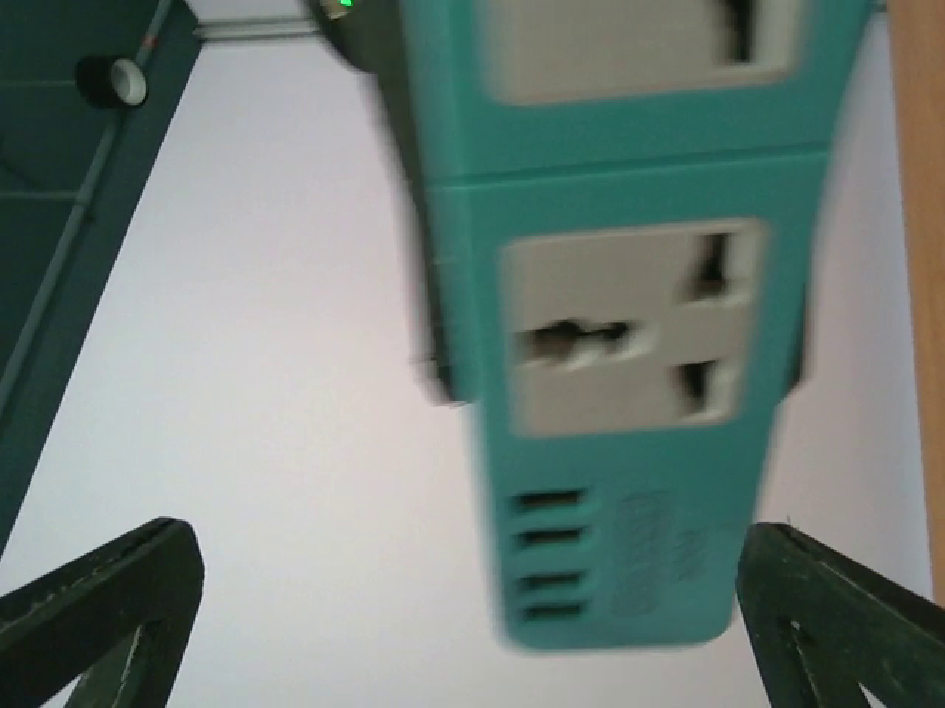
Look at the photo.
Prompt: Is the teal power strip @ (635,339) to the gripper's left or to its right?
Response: Right.

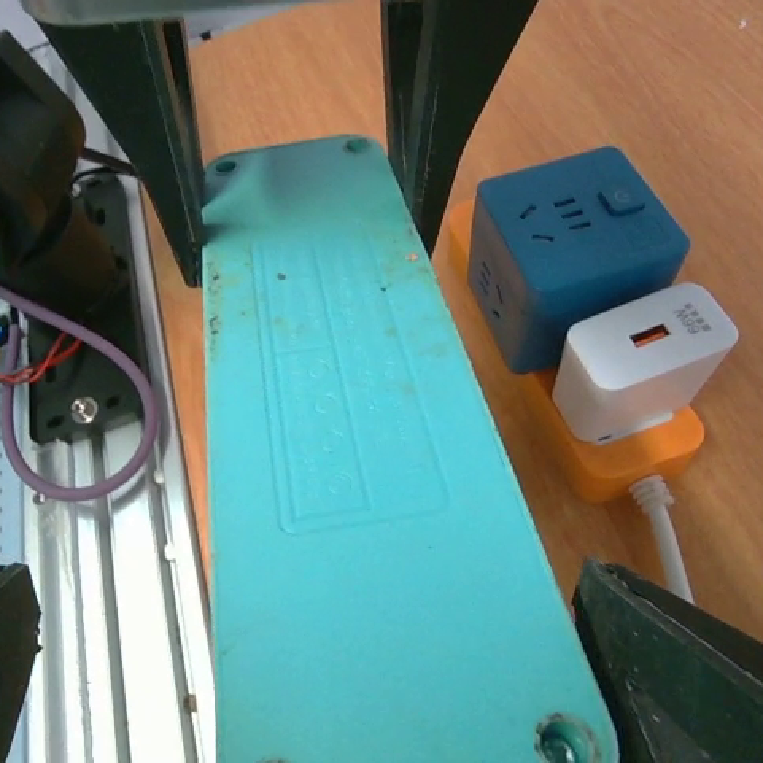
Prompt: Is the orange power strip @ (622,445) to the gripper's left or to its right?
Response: Right.

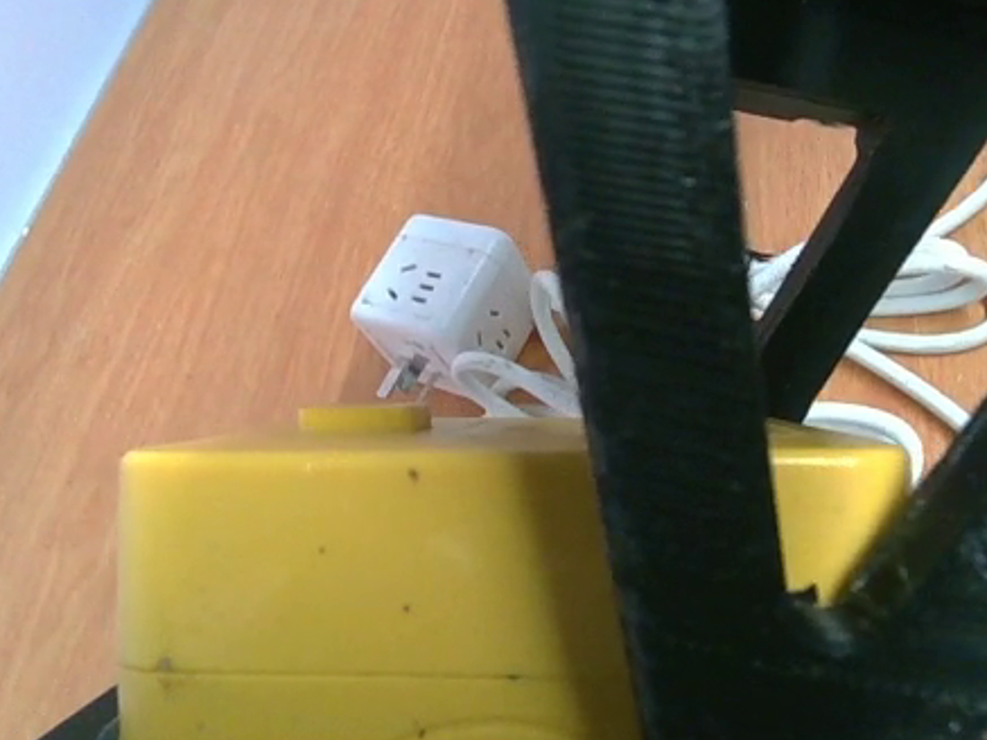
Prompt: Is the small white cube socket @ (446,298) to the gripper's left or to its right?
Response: Left.

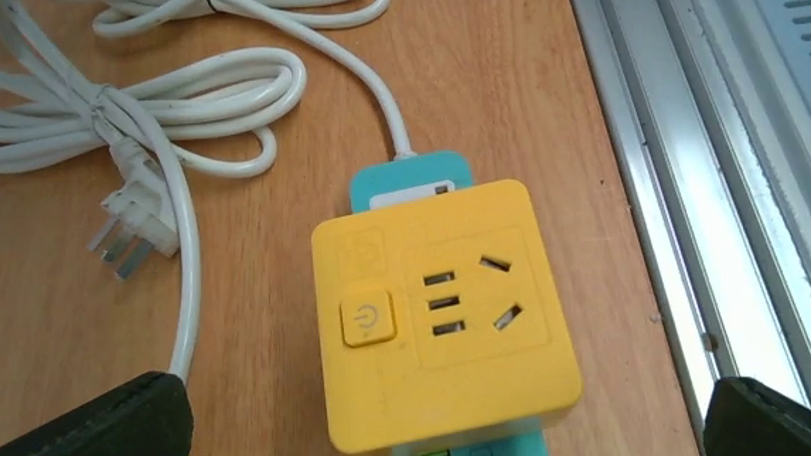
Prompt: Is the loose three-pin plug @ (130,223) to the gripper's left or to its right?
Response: Left.

